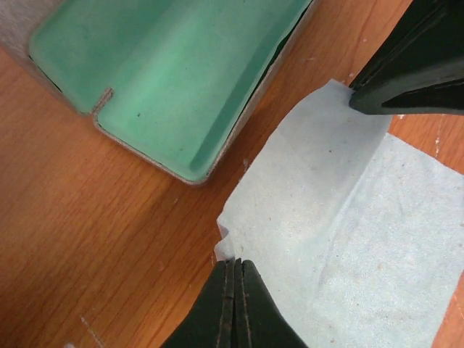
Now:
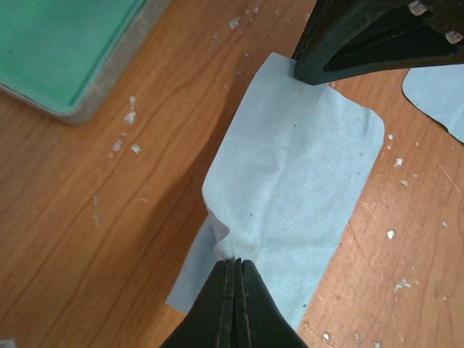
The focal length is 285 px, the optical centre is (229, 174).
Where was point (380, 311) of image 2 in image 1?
out of view
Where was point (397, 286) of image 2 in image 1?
out of view
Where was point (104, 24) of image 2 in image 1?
[220, 87]
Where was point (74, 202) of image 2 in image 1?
[193, 261]
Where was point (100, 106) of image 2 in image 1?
[216, 168]
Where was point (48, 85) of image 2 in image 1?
[171, 147]
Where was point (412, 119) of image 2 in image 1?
out of view
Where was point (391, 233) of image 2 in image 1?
out of view
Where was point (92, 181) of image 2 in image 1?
[209, 241]
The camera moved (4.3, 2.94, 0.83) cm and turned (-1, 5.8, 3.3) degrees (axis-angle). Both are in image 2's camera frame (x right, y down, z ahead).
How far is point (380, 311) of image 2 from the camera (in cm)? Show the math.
In image 1: out of view, so can't triangulate
Depth by eye ≈ 14.2 cm
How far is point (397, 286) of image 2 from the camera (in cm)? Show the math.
In image 1: out of view, so can't triangulate
Depth by eye ≈ 14.6 cm
